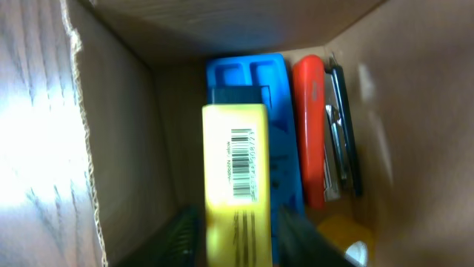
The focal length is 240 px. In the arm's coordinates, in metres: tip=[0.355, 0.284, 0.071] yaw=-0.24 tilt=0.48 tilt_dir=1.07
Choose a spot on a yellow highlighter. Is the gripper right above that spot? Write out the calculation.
Yellow highlighter: pixel (234, 122)
Where the gripper would land: (234, 220)
Gap right in the picture ≈ -0.002 m
Gap up in the picture ≈ 0.038 m
Picture right, in the arm's axes = (cos(yaw), sin(yaw)) = (cos(-0.24), sin(-0.24)) = (0.971, -0.238)
Picture up, in the arm's axes = (-sin(yaw), cos(yaw)) = (0.238, 0.971)
Move = gap right · picture right + gap up · picture up = -0.002 · (0.971, -0.238) + 0.038 · (0.238, 0.971) = (0.007, 0.037) m
Goal = tip + move = (0.355, 0.284) + (0.007, 0.037) = (0.362, 0.321) m
Distance to move = √(0.007² + 0.037²) = 0.038 m
Lined up (within 0.02 m)? 0.038 ≥ 0.02, so no
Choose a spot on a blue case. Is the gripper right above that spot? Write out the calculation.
Blue case: pixel (259, 70)
Where the gripper would land: (234, 220)
Gap right in the picture ≈ 0.023 m
Gap up in the picture ≈ 0.078 m
Picture right, in the arm's axes = (cos(yaw), sin(yaw)) = (cos(-0.24), sin(-0.24)) = (0.971, -0.238)
Picture up, in the arm's axes = (-sin(yaw), cos(yaw)) = (0.238, 0.971)
Move = gap right · picture right + gap up · picture up = 0.023 · (0.971, -0.238) + 0.078 · (0.238, 0.971) = (0.041, 0.070) m
Goal = tip + move = (0.355, 0.284) + (0.041, 0.070) = (0.396, 0.354) m
Distance to move = √(0.041² + 0.070²) = 0.081 m
Lined up (within 0.02 m)? 0.081 ≥ 0.02, so no
